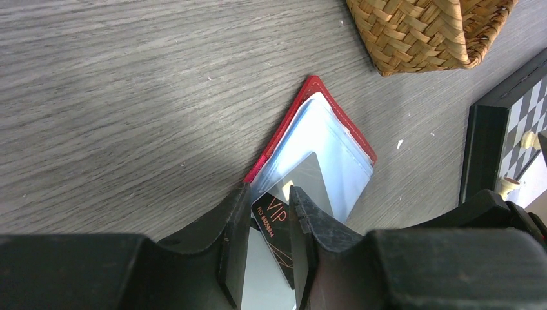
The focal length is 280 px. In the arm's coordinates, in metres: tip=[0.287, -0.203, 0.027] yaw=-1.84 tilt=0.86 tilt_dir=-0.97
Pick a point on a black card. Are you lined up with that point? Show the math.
Black card: pixel (270, 206)
Spot straight below the gripper: (256, 184)
Offset right in the image ~ 0.008 m
Offset up in the image ~ -0.014 m
Image right, in the arm's axes = (cos(yaw), sin(yaw)) = (cos(-1.84), sin(-1.84)) = (-0.266, -0.964)
Image up, in the arm's axes = (-sin(yaw), cos(yaw)) = (0.964, -0.266)
Move = offset right * image right + offset up * image up = 0.008 * (-0.266, -0.964) + (-0.014) * (0.964, -0.266) = (-0.016, -0.004) m
Target = tip + move = (0.287, -0.203) + (-0.016, -0.004) = (0.271, -0.207) m
Length of the move = sqrt((-0.016)**2 + (-0.004)**2) = 0.016 m
Lined up (within 0.02 m)? 0.016 < 0.02, so yes
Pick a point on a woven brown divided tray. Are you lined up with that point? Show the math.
Woven brown divided tray: pixel (424, 35)
Spot straight below the gripper: (256, 184)
Offset right in the image ~ 0.082 m
Offset up in the image ~ 0.081 m
Image right, in the arm's axes = (cos(yaw), sin(yaw)) = (cos(-1.84), sin(-1.84)) = (-0.266, -0.964)
Image up, in the arm's axes = (-sin(yaw), cos(yaw)) = (0.964, -0.266)
Move = offset right * image right + offset up * image up = 0.082 * (-0.266, -0.964) + 0.081 * (0.964, -0.266) = (0.056, -0.101) m
Target = tip + move = (0.287, -0.203) + (0.056, -0.101) = (0.343, -0.304) m
Length of the move = sqrt(0.056**2 + (-0.101)**2) = 0.115 m
Lined up (within 0.02 m)? 0.115 >= 0.02, so no
